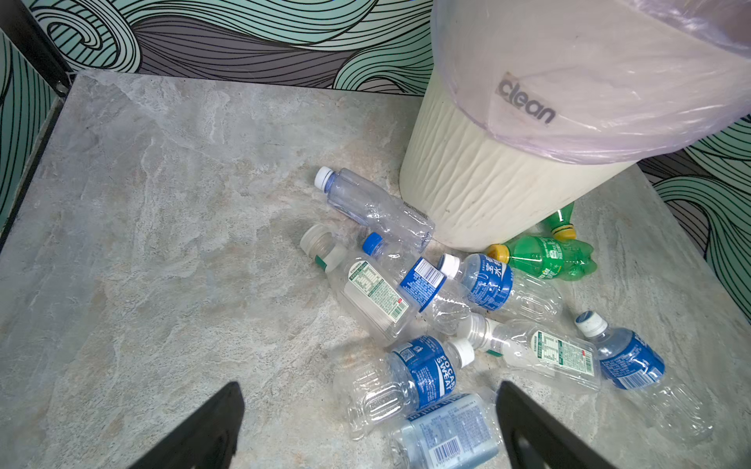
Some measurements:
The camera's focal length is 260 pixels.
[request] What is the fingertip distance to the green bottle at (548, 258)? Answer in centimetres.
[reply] 37.9 centimetres
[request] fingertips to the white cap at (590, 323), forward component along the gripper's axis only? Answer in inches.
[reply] 8.4 inches
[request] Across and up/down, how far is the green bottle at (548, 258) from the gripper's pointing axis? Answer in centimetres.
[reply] right 25.8 centimetres, then down 10.0 centimetres
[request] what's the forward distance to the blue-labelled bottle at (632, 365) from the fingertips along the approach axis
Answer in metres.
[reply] 0.167 metres
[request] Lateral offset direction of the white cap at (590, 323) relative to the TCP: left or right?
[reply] right
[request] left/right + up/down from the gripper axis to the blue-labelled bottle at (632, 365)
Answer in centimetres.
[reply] right 33.7 centimetres, then down 19.4 centimetres
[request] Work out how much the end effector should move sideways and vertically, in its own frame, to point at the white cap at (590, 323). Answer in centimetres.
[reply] right 31.0 centimetres, then down 17.1 centimetres
